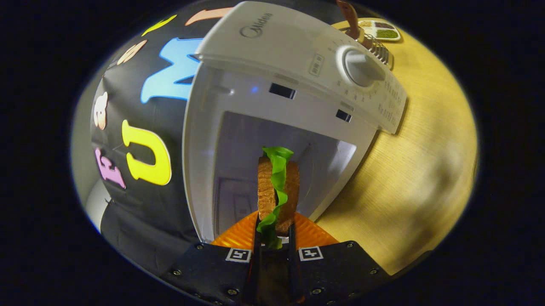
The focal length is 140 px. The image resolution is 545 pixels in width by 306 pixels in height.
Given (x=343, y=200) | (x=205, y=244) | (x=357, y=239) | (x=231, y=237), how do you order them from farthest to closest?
(x=343, y=200)
(x=357, y=239)
(x=231, y=237)
(x=205, y=244)

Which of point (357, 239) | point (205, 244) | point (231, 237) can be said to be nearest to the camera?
point (205, 244)

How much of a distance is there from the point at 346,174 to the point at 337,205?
0.266 ft

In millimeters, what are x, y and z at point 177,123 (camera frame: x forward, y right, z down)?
(342, -302, -117)

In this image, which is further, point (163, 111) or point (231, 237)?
point (163, 111)

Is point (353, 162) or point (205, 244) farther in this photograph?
point (353, 162)

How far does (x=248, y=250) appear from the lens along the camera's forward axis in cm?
6.1

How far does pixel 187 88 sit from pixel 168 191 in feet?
1.541

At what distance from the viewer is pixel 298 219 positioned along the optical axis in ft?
0.357

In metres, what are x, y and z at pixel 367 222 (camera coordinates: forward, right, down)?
(0.154, 0.150, 0.120)

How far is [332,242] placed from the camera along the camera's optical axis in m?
0.069

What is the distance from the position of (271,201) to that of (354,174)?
173 mm

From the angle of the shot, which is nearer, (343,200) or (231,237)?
(231,237)

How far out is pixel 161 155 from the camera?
0.366 metres

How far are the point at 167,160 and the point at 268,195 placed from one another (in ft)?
1.528

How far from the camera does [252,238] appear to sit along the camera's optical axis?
0.080 metres

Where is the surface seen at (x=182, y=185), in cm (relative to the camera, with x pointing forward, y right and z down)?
(44.7, -36.5, 13.6)

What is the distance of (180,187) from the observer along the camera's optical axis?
448 mm

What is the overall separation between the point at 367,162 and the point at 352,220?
0.379ft

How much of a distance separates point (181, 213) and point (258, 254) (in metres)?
0.704

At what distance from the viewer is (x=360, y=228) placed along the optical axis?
159 mm

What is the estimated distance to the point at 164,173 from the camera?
39.9 cm

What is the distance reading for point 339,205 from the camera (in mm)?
219
